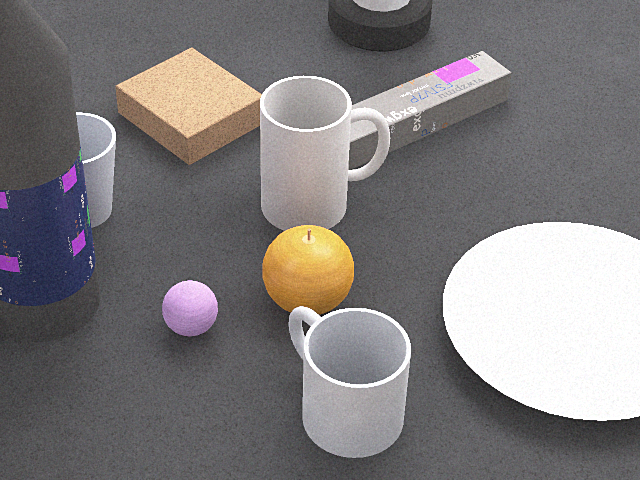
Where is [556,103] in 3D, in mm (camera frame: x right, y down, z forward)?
(224, -130, 1244)

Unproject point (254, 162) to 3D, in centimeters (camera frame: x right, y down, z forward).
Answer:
(-5.8, -6.9, 117.0)

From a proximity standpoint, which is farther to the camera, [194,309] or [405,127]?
[405,127]

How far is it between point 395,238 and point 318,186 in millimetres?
84

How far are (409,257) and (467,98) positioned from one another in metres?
0.20

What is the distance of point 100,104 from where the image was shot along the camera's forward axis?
1226 mm

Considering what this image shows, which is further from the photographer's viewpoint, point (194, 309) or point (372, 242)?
point (372, 242)

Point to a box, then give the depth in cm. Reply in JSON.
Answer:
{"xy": [189, 105], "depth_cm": 117.6}

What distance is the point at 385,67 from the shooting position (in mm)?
1280

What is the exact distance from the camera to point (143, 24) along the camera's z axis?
4.343ft

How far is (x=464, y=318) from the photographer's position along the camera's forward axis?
3.332ft

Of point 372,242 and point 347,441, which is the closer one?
point 347,441

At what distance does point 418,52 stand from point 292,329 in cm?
43.2

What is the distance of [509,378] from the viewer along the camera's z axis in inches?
38.35

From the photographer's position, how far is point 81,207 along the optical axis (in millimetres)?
956

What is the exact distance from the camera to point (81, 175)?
0.94 m

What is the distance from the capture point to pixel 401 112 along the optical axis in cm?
117.3

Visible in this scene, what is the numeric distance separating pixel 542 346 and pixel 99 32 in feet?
1.88
